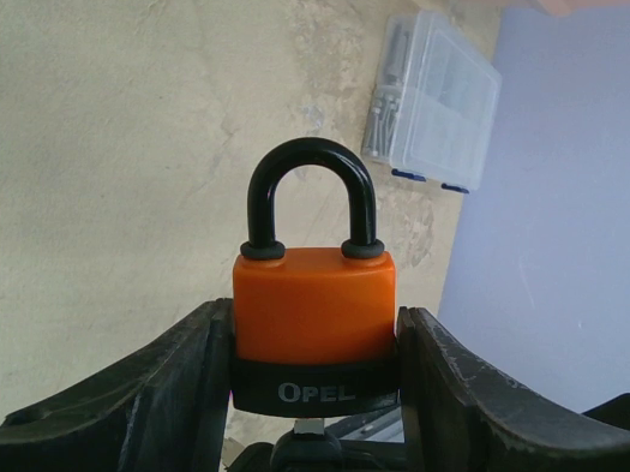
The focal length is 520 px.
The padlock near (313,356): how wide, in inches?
around 1.6 in

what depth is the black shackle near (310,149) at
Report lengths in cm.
around 12.2 cm

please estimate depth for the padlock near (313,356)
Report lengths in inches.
around 5.0 in

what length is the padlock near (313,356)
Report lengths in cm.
around 6.7 cm

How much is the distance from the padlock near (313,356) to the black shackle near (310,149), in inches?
around 2.0 in

